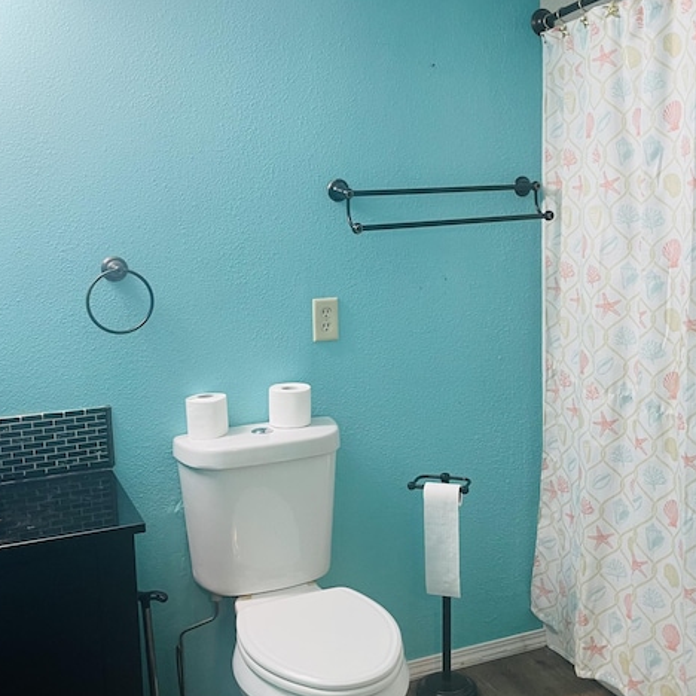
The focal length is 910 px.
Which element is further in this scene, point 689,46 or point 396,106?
point 396,106

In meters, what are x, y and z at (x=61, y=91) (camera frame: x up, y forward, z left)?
(0.61, 2.17, 0.68)

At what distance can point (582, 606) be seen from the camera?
2.59m

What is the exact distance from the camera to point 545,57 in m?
2.64

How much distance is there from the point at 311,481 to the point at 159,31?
46.6 inches

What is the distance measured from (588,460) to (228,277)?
1.11 metres

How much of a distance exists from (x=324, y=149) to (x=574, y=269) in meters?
0.79

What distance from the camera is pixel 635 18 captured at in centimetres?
225

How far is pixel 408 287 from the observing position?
258cm

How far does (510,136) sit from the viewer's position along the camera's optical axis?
264 centimetres

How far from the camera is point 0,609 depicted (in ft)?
6.22

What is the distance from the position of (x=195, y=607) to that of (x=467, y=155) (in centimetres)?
145

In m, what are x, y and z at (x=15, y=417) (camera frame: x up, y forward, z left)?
(-0.16, 2.23, 0.79)

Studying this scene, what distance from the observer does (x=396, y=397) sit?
103 inches

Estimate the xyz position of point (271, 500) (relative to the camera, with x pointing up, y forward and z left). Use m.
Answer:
(-0.38, 2.31, 0.19)

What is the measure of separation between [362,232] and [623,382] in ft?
2.68

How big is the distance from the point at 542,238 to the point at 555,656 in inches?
51.0

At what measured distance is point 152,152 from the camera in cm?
227

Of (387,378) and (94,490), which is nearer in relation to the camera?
(94,490)

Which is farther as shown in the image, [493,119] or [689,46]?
[493,119]

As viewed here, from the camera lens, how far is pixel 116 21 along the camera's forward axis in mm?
2191
